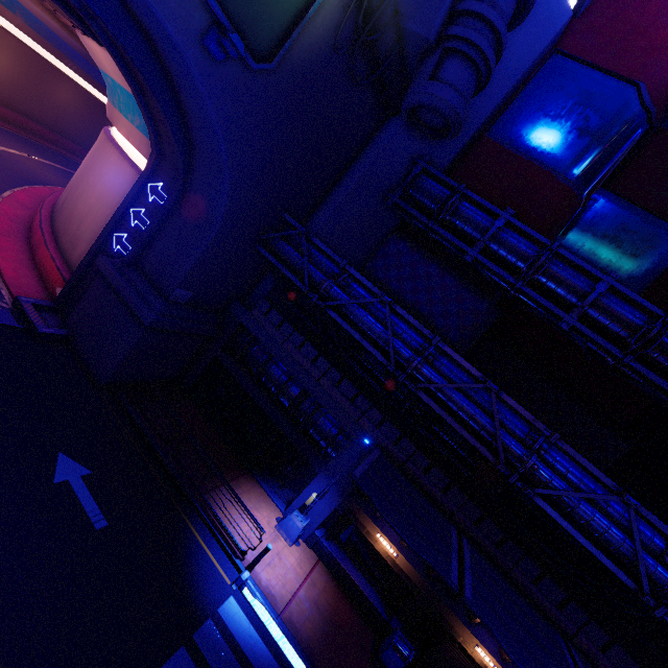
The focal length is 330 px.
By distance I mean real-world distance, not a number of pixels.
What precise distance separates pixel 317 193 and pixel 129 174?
373 inches

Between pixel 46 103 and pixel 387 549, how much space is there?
54.3 m

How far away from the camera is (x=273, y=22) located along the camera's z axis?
9.34 metres

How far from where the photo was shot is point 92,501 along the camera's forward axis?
408 inches

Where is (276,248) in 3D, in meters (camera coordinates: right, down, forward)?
(-2.69, -3.96, 15.53)

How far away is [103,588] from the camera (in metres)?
8.79

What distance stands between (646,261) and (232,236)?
26.0 m

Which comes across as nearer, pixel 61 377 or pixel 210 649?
pixel 210 649

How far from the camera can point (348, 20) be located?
38.1 feet

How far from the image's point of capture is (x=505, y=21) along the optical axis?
12.5 m

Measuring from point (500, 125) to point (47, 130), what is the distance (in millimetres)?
48747

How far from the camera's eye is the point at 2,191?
2250 centimetres

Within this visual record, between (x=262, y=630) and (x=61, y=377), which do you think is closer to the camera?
(x=262, y=630)

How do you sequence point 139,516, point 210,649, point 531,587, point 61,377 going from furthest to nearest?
point 61,377 > point 531,587 > point 139,516 > point 210,649

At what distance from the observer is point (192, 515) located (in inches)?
488

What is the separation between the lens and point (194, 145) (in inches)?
511

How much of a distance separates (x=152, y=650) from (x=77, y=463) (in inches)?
234

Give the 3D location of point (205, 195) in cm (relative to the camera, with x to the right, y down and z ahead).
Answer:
(-528, -566, 1367)

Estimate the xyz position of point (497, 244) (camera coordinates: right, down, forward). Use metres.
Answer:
(7.76, -4.24, 15.86)

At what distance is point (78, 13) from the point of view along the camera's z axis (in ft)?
34.5

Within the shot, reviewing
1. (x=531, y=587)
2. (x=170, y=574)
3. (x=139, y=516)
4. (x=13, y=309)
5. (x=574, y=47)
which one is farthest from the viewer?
(x=574, y=47)

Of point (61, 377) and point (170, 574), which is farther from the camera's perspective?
point (61, 377)

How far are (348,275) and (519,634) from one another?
13325mm
